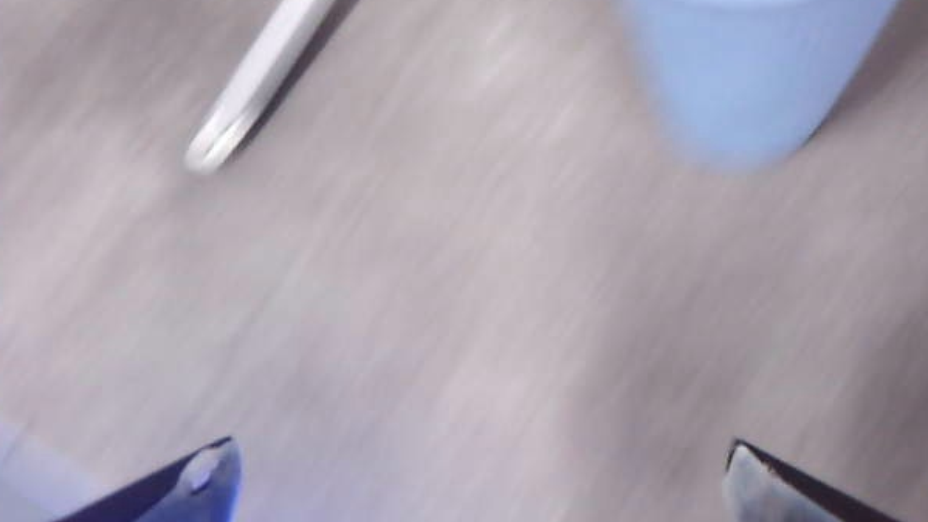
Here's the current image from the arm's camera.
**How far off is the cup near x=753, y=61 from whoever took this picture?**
16.3 cm

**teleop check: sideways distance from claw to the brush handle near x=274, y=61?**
left by 9.1 cm

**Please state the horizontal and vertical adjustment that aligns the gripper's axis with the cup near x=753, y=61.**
right by 6.2 cm, then up by 7.0 cm

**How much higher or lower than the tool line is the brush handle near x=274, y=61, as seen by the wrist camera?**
up by 6.8 cm

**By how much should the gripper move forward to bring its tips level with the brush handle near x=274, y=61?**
21.0 cm

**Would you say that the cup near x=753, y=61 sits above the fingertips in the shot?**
yes

